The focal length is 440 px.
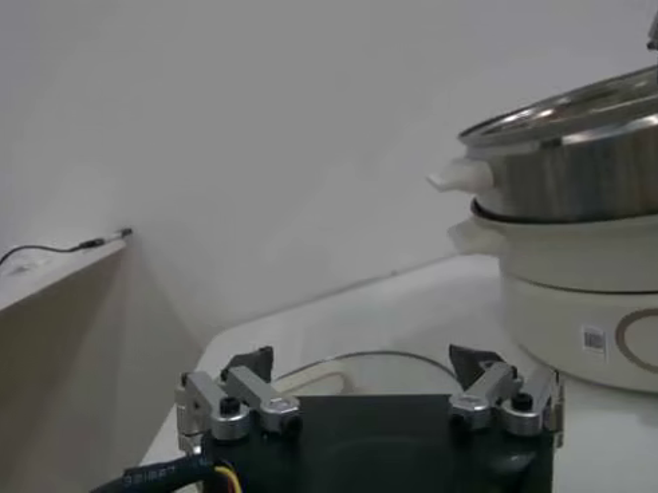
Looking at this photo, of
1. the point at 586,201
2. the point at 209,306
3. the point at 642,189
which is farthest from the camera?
the point at 209,306

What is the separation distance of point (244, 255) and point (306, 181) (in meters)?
0.167

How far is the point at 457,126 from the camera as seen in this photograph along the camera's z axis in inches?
27.94

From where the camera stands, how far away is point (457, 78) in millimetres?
691

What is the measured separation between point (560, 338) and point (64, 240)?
30.34 inches

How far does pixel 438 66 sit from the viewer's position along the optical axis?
2.254ft

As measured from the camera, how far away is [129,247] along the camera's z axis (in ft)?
2.506

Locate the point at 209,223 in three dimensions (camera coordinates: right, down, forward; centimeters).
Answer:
(-20.2, -4.0, 75.3)

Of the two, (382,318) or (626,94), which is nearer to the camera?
(626,94)

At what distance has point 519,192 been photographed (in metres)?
0.332

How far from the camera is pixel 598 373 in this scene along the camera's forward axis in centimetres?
33.1

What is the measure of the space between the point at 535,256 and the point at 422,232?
1.355 feet

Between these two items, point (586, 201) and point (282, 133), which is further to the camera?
point (282, 133)

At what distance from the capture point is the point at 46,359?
2.676 ft

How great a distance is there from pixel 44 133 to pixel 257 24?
38.9cm

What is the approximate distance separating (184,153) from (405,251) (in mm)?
404

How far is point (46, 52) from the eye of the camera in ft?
2.273

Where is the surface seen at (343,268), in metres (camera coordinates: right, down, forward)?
(0.026, 0.039, 0.771)

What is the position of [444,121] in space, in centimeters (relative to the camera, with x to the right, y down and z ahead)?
(18.6, -20.2, 70.7)

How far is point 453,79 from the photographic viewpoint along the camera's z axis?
27.24 inches

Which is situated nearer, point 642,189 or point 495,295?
point 642,189

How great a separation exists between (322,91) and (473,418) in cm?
63.0

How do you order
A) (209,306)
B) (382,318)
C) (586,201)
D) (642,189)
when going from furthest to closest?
(209,306) → (382,318) → (586,201) → (642,189)
